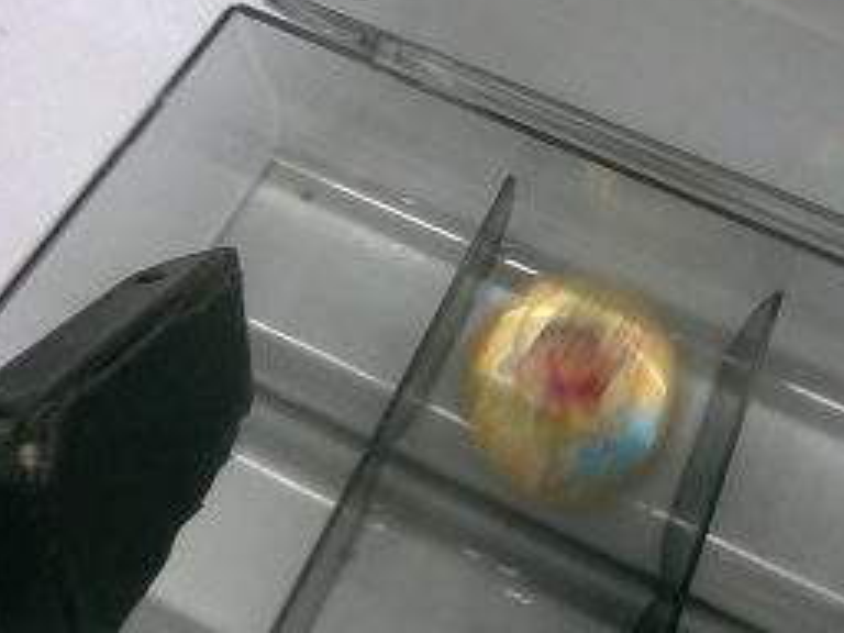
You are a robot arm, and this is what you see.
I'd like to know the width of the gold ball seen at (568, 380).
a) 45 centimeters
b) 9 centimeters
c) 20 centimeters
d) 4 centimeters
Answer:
d) 4 centimeters
